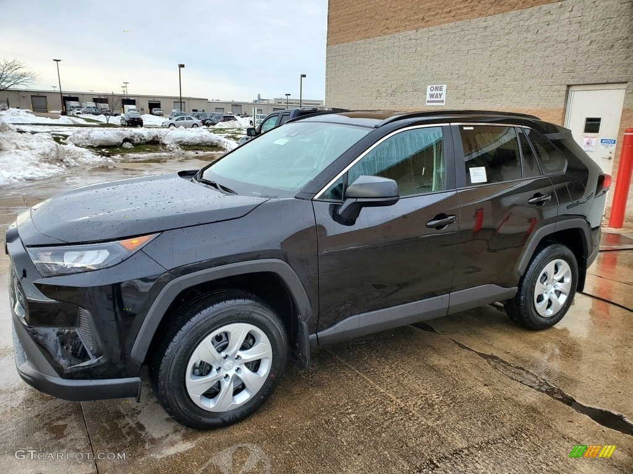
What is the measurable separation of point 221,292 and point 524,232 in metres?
2.45

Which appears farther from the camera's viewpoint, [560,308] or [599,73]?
[599,73]

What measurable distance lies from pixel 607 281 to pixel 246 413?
4683 millimetres

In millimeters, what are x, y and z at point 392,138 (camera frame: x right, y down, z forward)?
(510, -664, 3043)

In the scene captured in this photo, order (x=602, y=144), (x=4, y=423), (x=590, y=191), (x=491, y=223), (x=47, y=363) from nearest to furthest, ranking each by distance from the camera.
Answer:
(x=47, y=363)
(x=4, y=423)
(x=491, y=223)
(x=590, y=191)
(x=602, y=144)

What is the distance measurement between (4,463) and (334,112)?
134 inches

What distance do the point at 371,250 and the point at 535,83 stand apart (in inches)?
364

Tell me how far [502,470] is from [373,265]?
1.31 m

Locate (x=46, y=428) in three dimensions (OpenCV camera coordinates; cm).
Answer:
(-152, 108, 254)

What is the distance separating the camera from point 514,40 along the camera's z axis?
1038 cm

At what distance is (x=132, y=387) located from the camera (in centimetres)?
225

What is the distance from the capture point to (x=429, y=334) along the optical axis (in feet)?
12.8

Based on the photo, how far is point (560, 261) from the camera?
13.0 feet

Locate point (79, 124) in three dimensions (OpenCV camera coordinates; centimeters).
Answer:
(-1817, -860, 3462)

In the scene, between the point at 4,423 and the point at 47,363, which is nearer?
the point at 47,363

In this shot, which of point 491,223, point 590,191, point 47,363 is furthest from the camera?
point 590,191

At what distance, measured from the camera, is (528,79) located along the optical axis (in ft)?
33.4

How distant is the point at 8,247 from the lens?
7.99ft

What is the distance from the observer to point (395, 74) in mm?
13445

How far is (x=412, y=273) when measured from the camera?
121 inches

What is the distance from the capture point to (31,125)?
30312 millimetres

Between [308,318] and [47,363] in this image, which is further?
[308,318]

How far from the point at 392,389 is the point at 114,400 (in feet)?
5.87
